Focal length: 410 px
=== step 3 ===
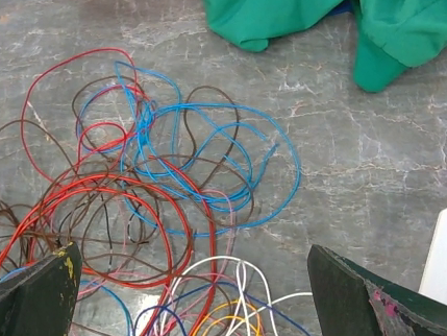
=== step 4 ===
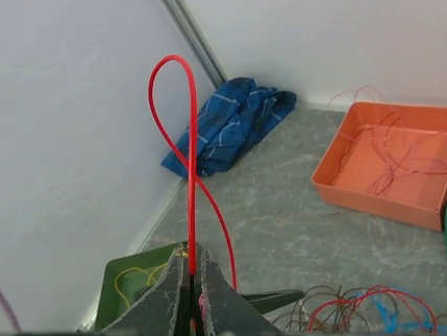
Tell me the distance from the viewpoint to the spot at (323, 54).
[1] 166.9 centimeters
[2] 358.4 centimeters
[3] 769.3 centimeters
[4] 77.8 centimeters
4
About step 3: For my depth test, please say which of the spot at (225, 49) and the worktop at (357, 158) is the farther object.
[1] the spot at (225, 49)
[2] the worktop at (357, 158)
1
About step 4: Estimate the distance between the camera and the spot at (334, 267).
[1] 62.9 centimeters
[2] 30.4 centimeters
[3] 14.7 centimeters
1
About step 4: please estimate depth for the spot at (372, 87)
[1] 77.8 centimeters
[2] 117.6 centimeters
1
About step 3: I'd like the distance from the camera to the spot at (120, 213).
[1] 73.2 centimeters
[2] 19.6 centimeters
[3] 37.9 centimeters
3
